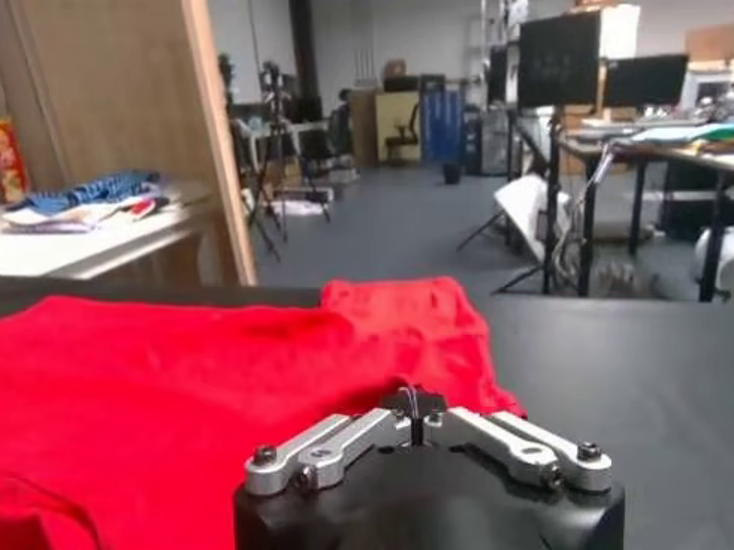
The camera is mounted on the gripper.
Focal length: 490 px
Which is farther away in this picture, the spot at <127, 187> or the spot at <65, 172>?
The spot at <65, 172>.

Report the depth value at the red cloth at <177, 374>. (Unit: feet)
1.3ft.

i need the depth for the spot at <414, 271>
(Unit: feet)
9.7ft.

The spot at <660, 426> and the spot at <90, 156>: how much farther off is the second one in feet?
3.8ft.

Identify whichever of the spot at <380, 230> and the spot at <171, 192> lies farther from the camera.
The spot at <380, 230>.

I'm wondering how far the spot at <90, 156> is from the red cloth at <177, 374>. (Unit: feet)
4.3ft.

